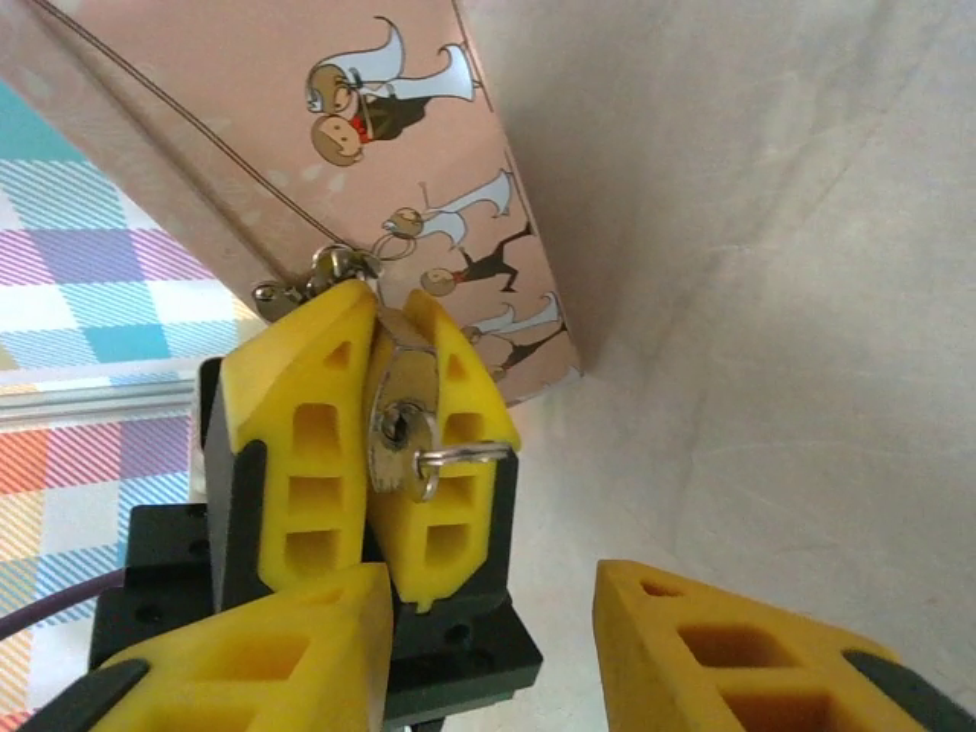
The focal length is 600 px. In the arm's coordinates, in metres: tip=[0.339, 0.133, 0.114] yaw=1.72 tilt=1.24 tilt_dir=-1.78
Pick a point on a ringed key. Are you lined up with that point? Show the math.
Ringed key: at (418, 476)
Going straight down, the gripper lands at: (943, 505)
Error right in the image ~ -0.024 m
Error up in the image ~ 0.013 m
Image right, in the arm's axes = (cos(yaw), sin(yaw)) = (cos(1.72), sin(1.72)) = (-0.149, 0.989)
Image up, in the arm's axes = (-sin(yaw), cos(yaw)) = (-0.989, -0.149)
Move = error right * image right + error up * image up = -0.024 * (-0.149, 0.989) + 0.013 * (-0.989, -0.149) = (-0.009, -0.026) m
New position = tip + move = (0.339, 0.133) + (-0.009, -0.026) = (0.330, 0.107) m
Length of the move = sqrt((-0.009)**2 + (-0.026)**2) = 0.028 m
Lined up (within 0.02 m)? 0.028 >= 0.02, so no
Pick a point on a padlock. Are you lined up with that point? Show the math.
Padlock: at (401, 389)
Going straight down, the gripper lands at: (943, 505)
Error right in the image ~ -0.025 m
Error up in the image ~ 0.029 m
Image right, in the arm's axes = (cos(yaw), sin(yaw)) = (cos(1.72), sin(1.72)) = (-0.149, 0.989)
Image up, in the arm's axes = (-sin(yaw), cos(yaw)) = (-0.989, -0.149)
Move = error right * image right + error up * image up = -0.025 * (-0.149, 0.989) + 0.029 * (-0.989, -0.149) = (-0.025, -0.029) m
New position = tip + move = (0.339, 0.133) + (-0.025, -0.029) = (0.314, 0.104) m
Length of the move = sqrt((-0.025)**2 + (-0.029)**2) = 0.038 m
Lined up (within 0.02 m)? 0.038 >= 0.02, so no
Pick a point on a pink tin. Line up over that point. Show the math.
Pink tin: at (305, 90)
Going straight down, the gripper lands at: (943, 505)
Error right in the image ~ -0.056 m
Error up in the image ~ 0.090 m
Image right, in the arm's axes = (cos(yaw), sin(yaw)) = (cos(1.72), sin(1.72)) = (-0.149, 0.989)
Image up, in the arm's axes = (-sin(yaw), cos(yaw)) = (-0.989, -0.149)
Move = error right * image right + error up * image up = -0.056 * (-0.149, 0.989) + 0.090 * (-0.989, -0.149) = (-0.081, -0.069) m
New position = tip + move = (0.339, 0.133) + (-0.081, -0.069) = (0.258, 0.064) m
Length of the move = sqrt((-0.081)**2 + (-0.069)**2) = 0.106 m
Lined up to begin with (within 0.02 m)? 0.106 >= 0.02, so no
